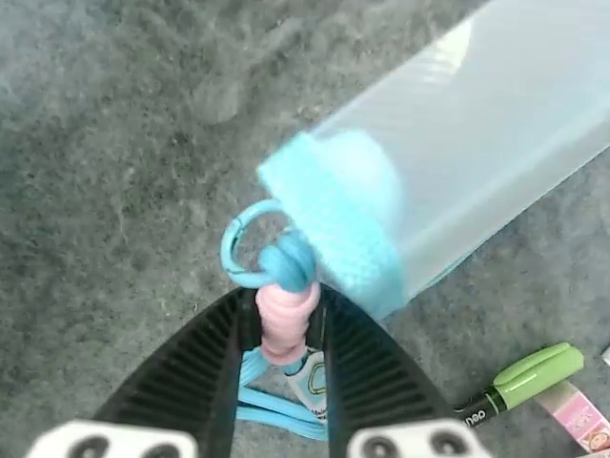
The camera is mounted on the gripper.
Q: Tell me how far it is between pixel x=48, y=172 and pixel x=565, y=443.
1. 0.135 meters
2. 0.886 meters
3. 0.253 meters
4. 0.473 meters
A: 3
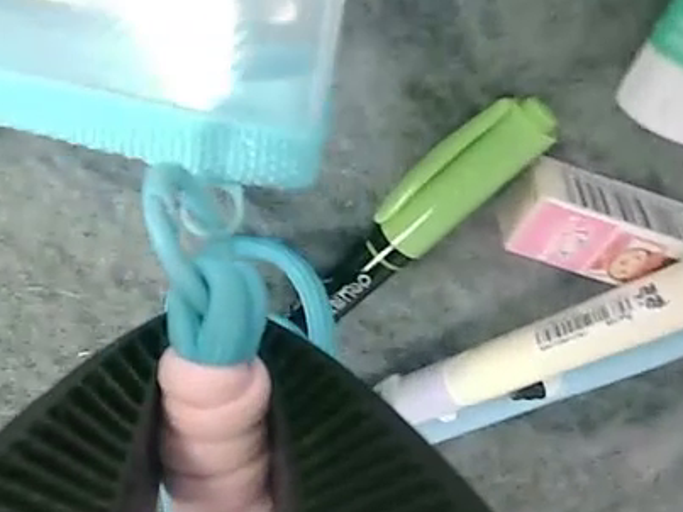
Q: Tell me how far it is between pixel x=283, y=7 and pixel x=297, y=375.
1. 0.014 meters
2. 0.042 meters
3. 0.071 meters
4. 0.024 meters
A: 3
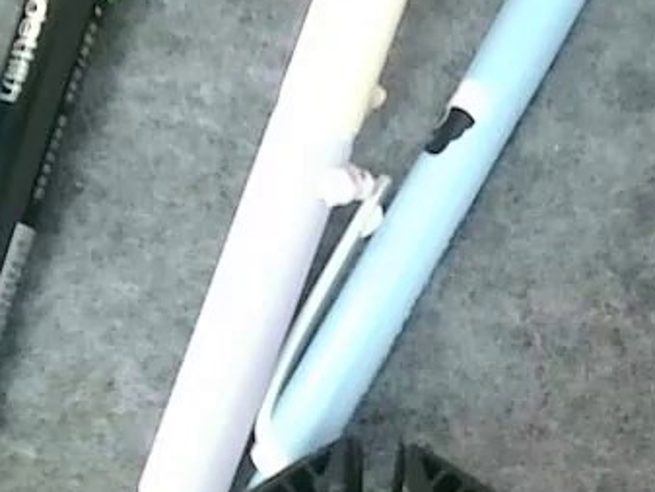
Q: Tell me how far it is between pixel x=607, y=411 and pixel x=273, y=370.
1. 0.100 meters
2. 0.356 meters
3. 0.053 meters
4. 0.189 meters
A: 3
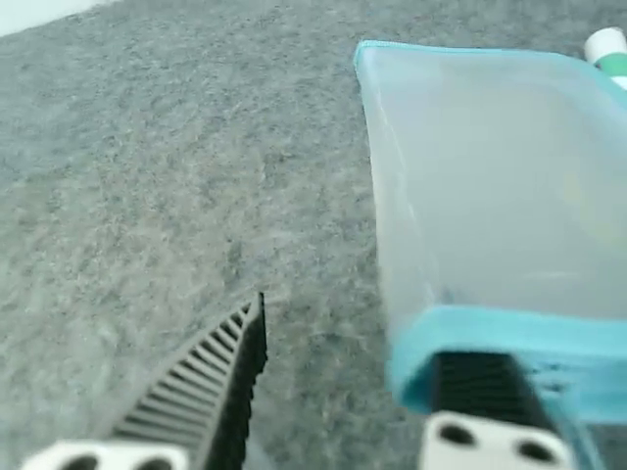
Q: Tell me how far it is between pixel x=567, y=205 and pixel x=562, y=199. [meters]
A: 0.003 meters
